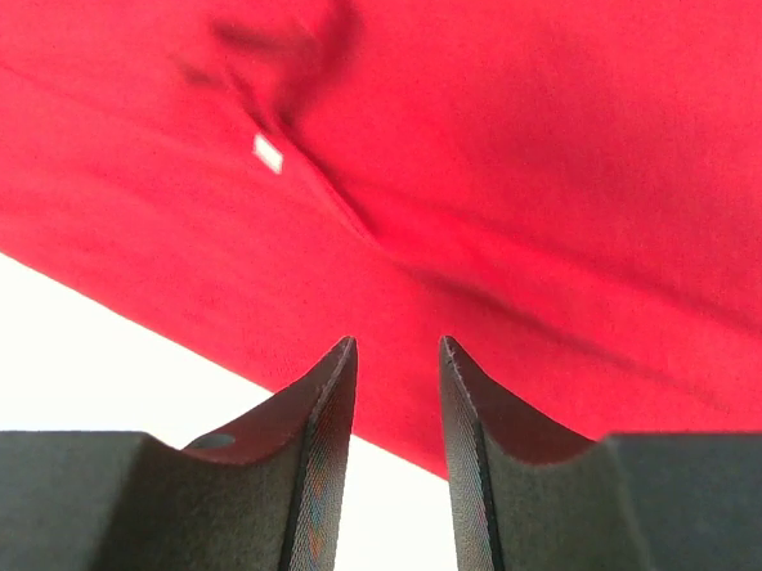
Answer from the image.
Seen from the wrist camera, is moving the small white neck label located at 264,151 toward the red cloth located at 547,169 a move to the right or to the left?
Right
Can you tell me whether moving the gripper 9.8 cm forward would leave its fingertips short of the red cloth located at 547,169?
No
